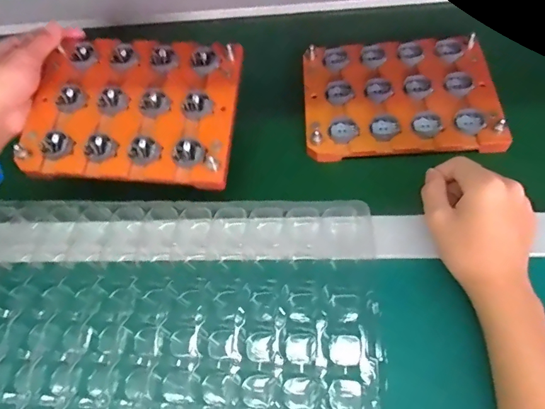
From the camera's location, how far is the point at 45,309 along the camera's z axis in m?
0.377

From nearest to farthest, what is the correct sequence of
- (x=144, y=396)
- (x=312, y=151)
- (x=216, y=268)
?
(x=144, y=396) < (x=216, y=268) < (x=312, y=151)

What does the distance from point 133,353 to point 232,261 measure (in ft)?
0.355

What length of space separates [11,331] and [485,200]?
1.280ft

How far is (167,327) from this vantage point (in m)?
0.361

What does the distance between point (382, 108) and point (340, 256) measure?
16.7 centimetres

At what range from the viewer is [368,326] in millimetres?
339

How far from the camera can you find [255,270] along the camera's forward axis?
37.8cm

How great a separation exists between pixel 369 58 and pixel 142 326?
0.356 meters

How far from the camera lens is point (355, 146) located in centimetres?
42.9

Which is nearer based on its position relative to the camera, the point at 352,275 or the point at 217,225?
the point at 352,275

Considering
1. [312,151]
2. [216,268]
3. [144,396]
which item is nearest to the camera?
[144,396]

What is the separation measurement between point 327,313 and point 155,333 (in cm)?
14.3

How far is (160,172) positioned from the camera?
0.388 m

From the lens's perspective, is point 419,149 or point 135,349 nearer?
point 135,349

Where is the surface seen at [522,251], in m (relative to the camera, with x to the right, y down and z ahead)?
(0.185, 0.034, 0.325)

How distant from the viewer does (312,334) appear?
34.5 cm

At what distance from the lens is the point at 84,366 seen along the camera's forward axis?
1.148 ft

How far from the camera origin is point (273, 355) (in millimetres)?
340

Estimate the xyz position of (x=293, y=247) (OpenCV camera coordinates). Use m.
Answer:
(0.019, 0.038, 0.384)

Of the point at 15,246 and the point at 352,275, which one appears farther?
the point at 15,246

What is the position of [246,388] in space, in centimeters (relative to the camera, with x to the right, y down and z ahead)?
(-2.0, 13.9, 33.2)

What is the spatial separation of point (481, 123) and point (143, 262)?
34.1cm
